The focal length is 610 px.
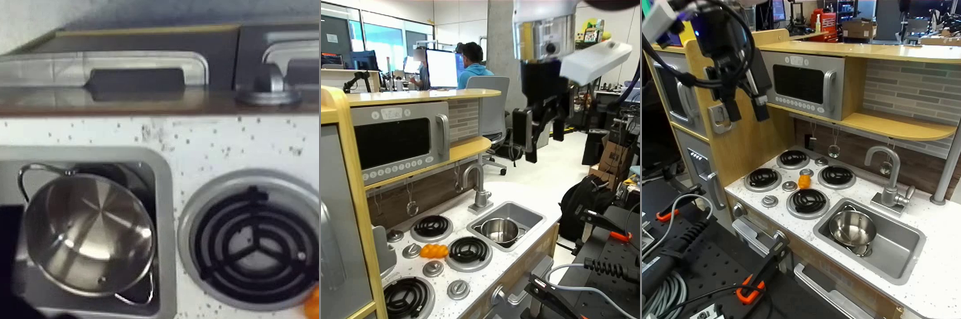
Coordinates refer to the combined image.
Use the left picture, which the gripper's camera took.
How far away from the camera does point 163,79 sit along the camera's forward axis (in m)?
0.615

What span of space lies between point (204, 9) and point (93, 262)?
0.579m

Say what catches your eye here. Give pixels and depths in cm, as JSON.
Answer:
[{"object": "pot", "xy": [89, 235], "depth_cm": 58.5}]

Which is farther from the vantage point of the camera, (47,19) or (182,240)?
(47,19)

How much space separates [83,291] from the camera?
0.590 m

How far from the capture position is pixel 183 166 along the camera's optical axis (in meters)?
0.528

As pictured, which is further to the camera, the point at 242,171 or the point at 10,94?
the point at 10,94

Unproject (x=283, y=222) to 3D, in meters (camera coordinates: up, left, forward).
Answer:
(-0.052, -0.101, 0.521)

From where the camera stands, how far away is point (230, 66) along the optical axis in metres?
0.676

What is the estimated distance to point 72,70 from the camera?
0.649 metres

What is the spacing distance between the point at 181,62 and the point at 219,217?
174mm

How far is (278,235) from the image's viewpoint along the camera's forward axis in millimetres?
526

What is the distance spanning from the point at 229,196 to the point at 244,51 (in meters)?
0.286

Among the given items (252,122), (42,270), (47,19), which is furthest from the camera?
(47,19)

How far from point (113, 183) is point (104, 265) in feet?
0.299

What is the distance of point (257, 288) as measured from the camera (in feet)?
1.795

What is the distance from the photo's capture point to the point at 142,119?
51.9 centimetres

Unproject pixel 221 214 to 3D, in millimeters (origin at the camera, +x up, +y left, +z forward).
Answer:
(-47, -52, 530)
